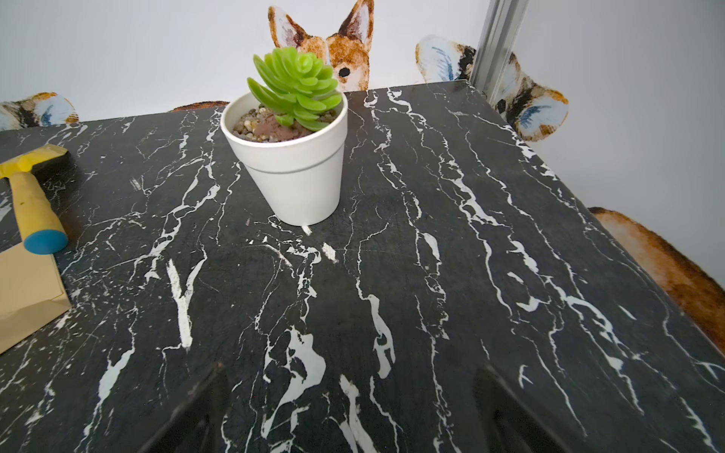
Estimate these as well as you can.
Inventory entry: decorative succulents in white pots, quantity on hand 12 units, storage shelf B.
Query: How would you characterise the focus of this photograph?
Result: The potted plant and the veined surface appear reasonably sharp, while dark, blurred shapes intrude near the bottom edge.
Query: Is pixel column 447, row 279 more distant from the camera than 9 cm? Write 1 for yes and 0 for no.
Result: 1
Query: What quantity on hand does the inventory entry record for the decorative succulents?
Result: 12 units
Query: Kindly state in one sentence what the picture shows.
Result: The picture shows a potted green succulent on a black, white-veined tabletop, with a yellow tool-like object to the left and animal-decorated walls behind.
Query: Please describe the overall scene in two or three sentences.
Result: A white pot holding a green succulent stands on a black surface with white marble-like veining. At the left edge are a yellow and black object with a blue end, resembling a toy hammer, and a flat tan item. Behind the surface, pale walls bear animal images with brown fur and pointed ears.
